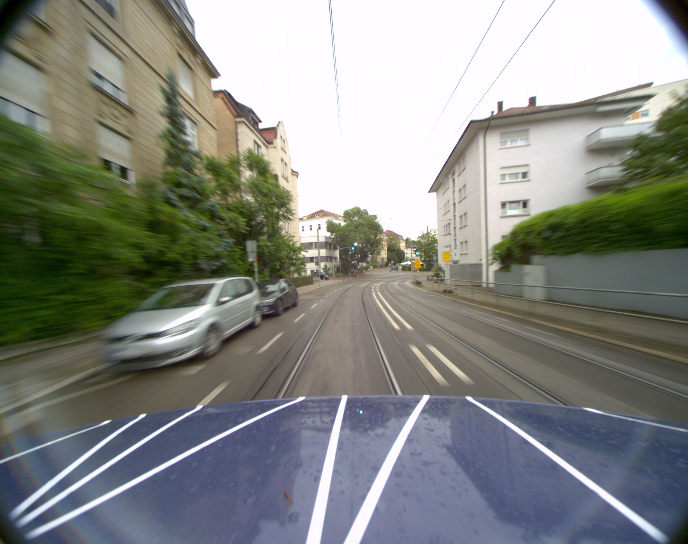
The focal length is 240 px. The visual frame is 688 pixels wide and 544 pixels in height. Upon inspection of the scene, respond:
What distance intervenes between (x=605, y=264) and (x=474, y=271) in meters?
13.5

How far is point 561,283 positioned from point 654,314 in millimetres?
2861

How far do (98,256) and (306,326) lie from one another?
19.9 ft

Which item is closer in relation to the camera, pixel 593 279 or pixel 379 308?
pixel 593 279

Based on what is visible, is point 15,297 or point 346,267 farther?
point 346,267

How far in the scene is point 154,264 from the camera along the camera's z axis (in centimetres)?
876

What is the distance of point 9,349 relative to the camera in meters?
5.46

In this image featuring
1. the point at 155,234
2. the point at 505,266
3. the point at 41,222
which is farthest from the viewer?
the point at 505,266

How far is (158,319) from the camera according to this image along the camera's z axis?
4.65 metres

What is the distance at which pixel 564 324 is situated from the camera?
6.90 m

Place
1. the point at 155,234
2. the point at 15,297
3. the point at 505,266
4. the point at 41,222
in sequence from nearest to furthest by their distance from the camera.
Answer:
the point at 41,222
the point at 15,297
the point at 155,234
the point at 505,266

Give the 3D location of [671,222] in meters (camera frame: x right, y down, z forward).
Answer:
(7.81, -1.23, 5.78)

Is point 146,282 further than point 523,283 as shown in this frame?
No

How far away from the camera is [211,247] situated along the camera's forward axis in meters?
10.8

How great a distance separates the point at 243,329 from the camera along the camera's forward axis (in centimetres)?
648

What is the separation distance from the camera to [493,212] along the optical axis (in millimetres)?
20136

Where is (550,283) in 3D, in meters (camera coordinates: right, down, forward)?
(8.07, 0.33, 9.50)

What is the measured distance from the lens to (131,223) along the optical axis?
825cm

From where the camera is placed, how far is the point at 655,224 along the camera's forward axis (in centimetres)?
610

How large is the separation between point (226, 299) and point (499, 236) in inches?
838

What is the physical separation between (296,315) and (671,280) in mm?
10850

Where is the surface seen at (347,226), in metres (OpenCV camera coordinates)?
(0.49, -10.83, 54.56)

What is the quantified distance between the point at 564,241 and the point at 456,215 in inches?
812
